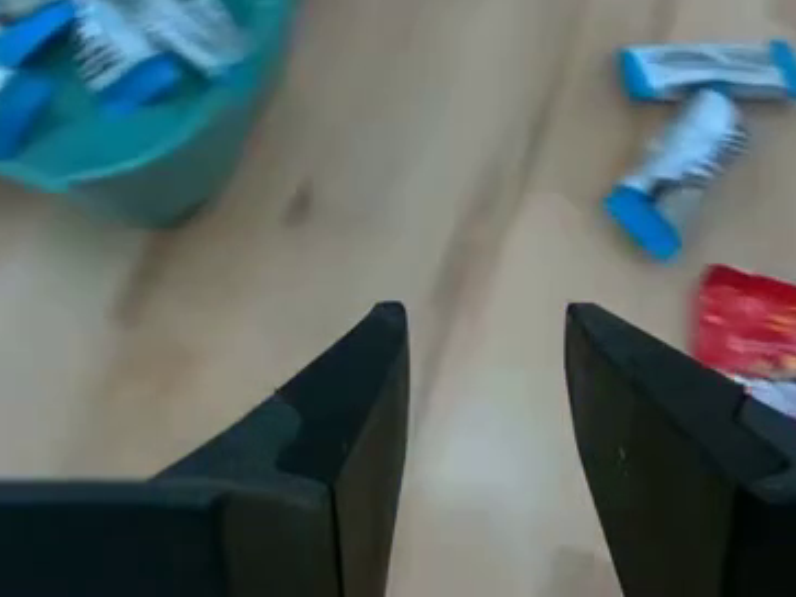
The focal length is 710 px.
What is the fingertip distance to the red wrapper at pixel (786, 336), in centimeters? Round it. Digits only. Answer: 21
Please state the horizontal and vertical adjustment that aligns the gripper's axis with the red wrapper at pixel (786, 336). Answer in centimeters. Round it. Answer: right: 13; down: 8
